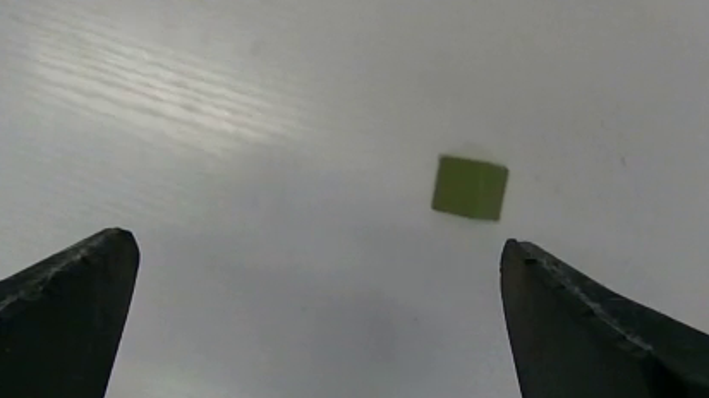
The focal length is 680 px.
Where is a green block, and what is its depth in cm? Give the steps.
Location: (469, 187)
Edge pixels: (436, 182), (504, 195)
Size in the image = sqrt((504 - 436)^2 + (195 - 182)^2) = 69 px
Actual size ≈ 3.7 cm
Distance from the camera = focal length * actual size / size in the image = 680 * 3.7 / 69 = 36.5 cm
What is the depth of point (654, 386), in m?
0.08
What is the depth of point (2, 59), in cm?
32.4
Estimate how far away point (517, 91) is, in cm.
35.8
